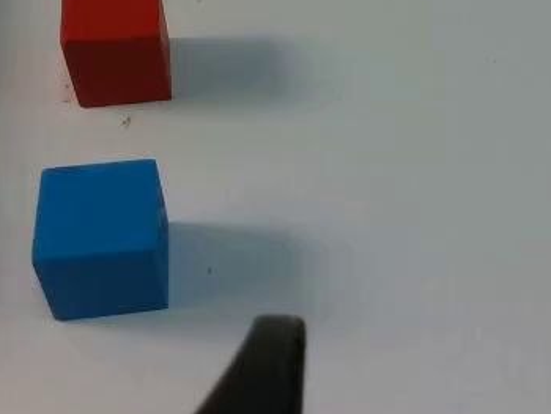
how wide would u say the blue cube at (101, 240) is 54mm wide.
